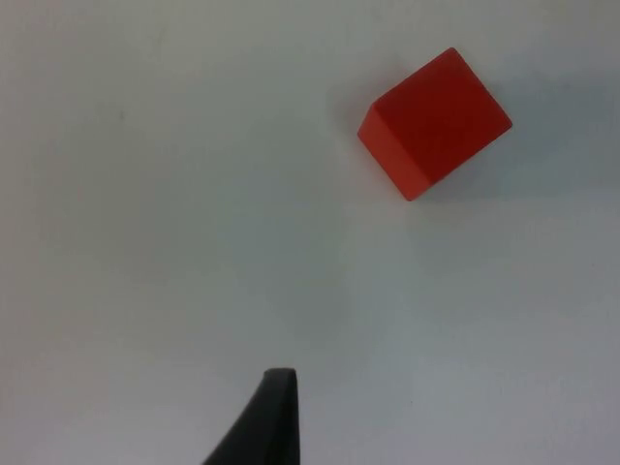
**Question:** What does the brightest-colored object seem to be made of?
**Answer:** It looks like smooth plastic or painted wood.

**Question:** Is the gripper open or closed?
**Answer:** I can't tell, because only one dark tip of it is clearly in view.

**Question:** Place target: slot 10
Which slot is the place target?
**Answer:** Slot 10

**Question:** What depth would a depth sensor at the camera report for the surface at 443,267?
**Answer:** 32.1 centimeters

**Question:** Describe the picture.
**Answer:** A red cube sits on a plain, pale surface, with a dark gripper tip showing at the bottom edge.

